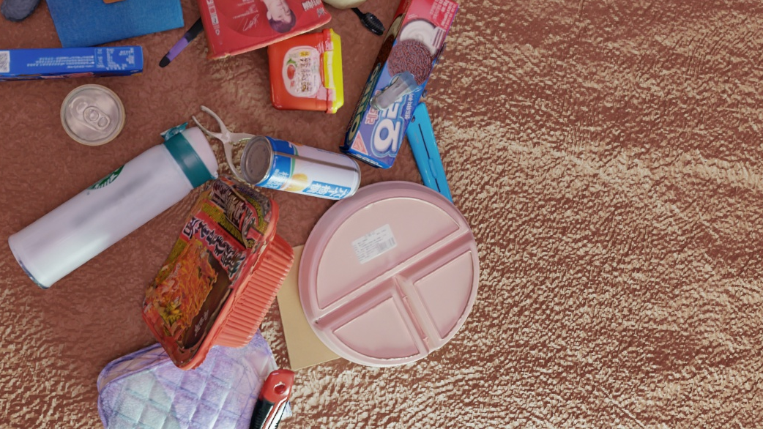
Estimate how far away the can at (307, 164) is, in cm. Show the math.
Edges: (240, 157), (360, 183)
Real size across the view ~ 13.4 cm
Size in pixels = sqrt((360 - 240)**2 + (183 - 157)**2) = 123 px
Focal length ~ 670 px
Distance = focal length * real size / size in pixels = 670 * 13.4 / 123 = 73.0 cm
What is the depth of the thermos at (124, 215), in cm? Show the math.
Edges: (22, 266), (209, 145)
Real size across the view ~ 23.6 cm
Size in pixels = sqrt((209 - 22)**2 + (266 - 145)**2) = 223 px
Distance = focal length * real size / size in pixels = 670 * 23.6 / 223 = 70.9 cm
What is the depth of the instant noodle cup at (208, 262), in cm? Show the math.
Edges: (270, 198), (175, 366)
Real size across the view ~ 20.1 cm
Size in pixels = sqrt((270 - 175)**2 + (366 - 198)**2) = 193 px
Distance = focal length * real size / size in pixels = 670 * 20.1 / 193 = 69.8 cm
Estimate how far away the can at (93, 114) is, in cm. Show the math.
Edges: (60, 114), (125, 114)
Real size across the view ~ 6.6 cm
Size in pixels = 125 - 60 = 65 px
Distance = focal length * real size / size in pixels = 670 * 6.6 / 65 = 68.0 cm
